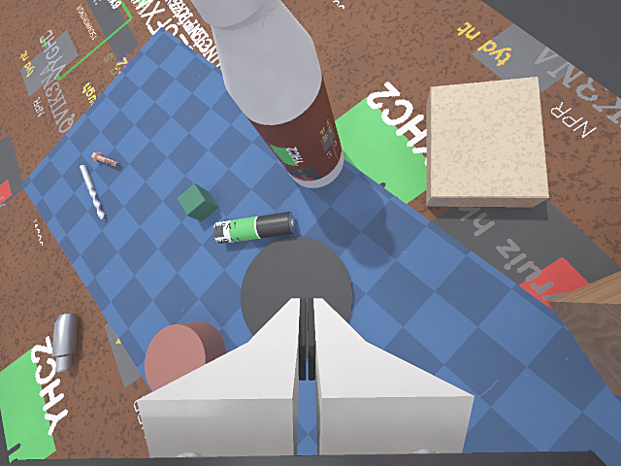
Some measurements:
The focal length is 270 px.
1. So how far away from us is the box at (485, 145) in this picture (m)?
0.184m
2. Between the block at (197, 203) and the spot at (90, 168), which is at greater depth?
the spot at (90, 168)
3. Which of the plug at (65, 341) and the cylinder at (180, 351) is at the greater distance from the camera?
the plug
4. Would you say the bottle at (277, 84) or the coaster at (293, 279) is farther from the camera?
the coaster
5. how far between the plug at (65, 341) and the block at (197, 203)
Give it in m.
0.173m
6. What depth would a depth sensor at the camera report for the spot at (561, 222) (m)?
0.181m
